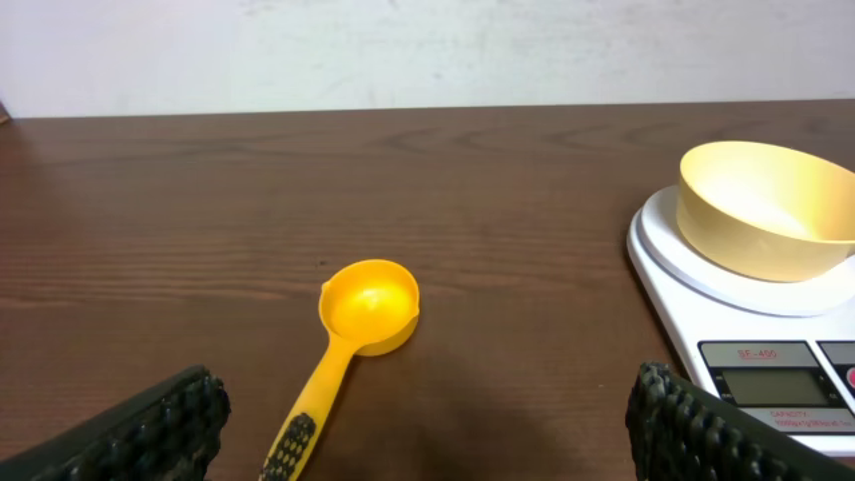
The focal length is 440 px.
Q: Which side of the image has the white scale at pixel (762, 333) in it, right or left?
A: right
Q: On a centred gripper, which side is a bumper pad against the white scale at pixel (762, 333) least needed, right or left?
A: left
